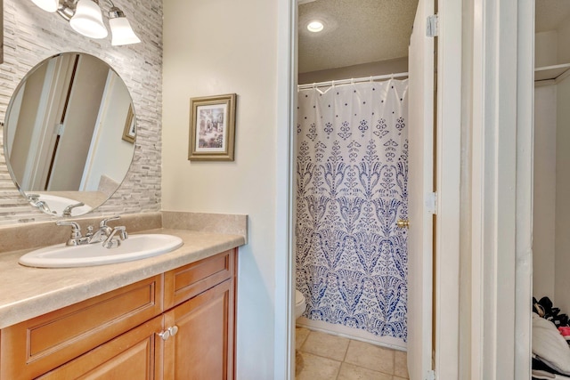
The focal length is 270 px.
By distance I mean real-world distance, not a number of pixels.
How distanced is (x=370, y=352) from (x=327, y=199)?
1147mm

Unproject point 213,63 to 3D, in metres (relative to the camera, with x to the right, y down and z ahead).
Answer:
(-0.39, -0.70, 1.46)

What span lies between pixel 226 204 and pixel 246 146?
0.33 metres

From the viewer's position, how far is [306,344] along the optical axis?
1.99 metres

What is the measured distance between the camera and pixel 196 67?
1.50 metres

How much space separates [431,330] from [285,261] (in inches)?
27.2

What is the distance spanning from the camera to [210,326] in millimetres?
1187

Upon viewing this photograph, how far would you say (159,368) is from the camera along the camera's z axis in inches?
36.8

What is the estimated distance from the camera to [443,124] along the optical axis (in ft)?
3.31

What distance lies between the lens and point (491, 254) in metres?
0.70

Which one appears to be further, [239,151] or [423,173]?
[239,151]

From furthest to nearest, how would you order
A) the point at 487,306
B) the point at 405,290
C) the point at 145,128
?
the point at 405,290 → the point at 145,128 → the point at 487,306

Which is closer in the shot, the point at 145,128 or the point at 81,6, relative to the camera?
the point at 81,6

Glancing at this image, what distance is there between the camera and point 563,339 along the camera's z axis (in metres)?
1.02

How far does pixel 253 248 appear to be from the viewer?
138 centimetres

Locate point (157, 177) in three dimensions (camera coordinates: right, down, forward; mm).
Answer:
(-752, -73, 1561)

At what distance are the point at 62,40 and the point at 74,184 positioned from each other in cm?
62

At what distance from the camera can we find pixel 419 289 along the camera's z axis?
4.00ft

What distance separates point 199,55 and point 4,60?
0.81 meters

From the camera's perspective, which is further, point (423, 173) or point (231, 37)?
point (231, 37)

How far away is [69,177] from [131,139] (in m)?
0.34

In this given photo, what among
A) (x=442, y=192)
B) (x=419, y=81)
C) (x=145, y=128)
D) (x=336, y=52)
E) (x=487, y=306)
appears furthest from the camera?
(x=336, y=52)

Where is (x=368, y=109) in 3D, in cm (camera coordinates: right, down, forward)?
(64, -62, 203)
